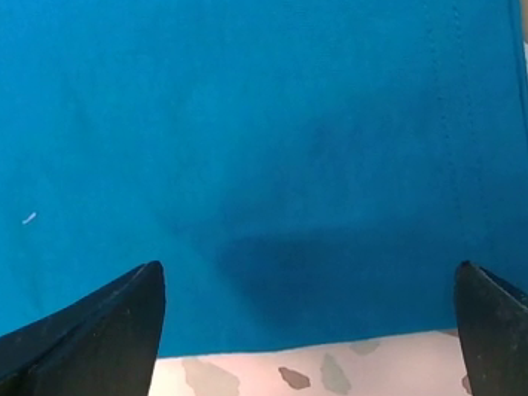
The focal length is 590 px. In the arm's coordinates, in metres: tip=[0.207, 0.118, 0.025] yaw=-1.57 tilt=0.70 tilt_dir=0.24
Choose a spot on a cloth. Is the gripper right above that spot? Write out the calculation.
Cloth: pixel (231, 63)
Where the gripper would land: (321, 260)
Error right in the image ~ -0.024 m
Error up in the image ~ 0.054 m
Image right, in the arm's axes = (cos(yaw), sin(yaw)) = (cos(-1.57), sin(-1.57)) = (0.001, -1.000)
Image up, in the arm's axes = (-sin(yaw), cos(yaw)) = (1.000, 0.001)
Move = error right * image right + error up * image up = -0.024 * (0.001, -1.000) + 0.054 * (1.000, 0.001) = (0.054, 0.024) m
New position = tip + move = (0.207, 0.118) + (0.054, 0.024) = (0.261, 0.142) m
Distance to move = sqrt(0.054**2 + 0.024**2) = 0.059 m
Lined up (within 0.02 m)? 0.059 >= 0.02, so no
